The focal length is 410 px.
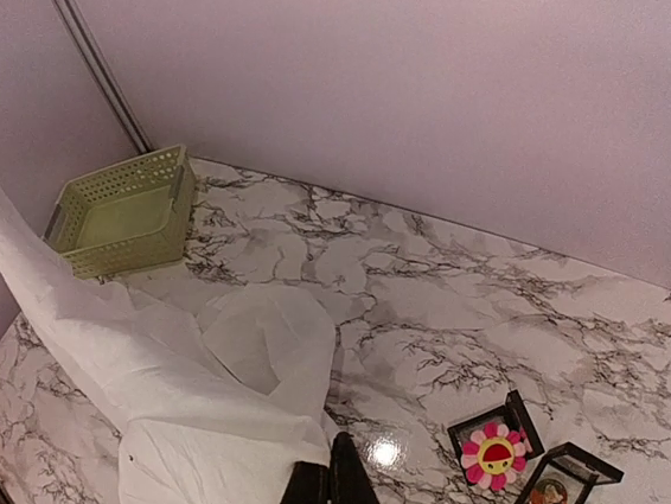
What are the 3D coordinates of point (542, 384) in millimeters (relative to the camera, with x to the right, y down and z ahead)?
(238, 153, 407)

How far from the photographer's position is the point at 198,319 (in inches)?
21.12

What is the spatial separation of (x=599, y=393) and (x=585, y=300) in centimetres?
12.4

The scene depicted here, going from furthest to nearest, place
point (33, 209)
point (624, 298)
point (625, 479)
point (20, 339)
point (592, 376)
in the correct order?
1. point (33, 209)
2. point (20, 339)
3. point (624, 298)
4. point (592, 376)
5. point (625, 479)

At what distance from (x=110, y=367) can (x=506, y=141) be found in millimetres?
427

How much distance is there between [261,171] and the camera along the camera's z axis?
705 millimetres

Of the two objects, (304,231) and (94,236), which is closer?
(304,231)

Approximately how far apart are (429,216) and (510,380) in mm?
264

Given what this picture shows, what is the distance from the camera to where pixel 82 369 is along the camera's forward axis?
196mm

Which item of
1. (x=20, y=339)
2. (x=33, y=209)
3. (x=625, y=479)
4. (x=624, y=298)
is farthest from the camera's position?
(x=33, y=209)

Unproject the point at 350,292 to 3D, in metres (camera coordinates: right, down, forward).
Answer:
(0.019, 0.053, 0.529)

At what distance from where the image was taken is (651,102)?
0.282 m

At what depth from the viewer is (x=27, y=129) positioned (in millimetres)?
577

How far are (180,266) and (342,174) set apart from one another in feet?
0.952

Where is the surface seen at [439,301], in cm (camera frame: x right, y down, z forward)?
(13.1, 6.3, 49.7)

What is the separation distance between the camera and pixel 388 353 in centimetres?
46.9

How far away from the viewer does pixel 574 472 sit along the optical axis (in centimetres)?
32.5

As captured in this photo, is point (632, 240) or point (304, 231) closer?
point (632, 240)

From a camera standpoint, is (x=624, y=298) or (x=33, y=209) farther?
(x=33, y=209)

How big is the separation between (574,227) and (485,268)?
13.2cm

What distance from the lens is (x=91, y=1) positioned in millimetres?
518

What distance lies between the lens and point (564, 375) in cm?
40.7

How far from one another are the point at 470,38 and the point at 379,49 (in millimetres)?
103
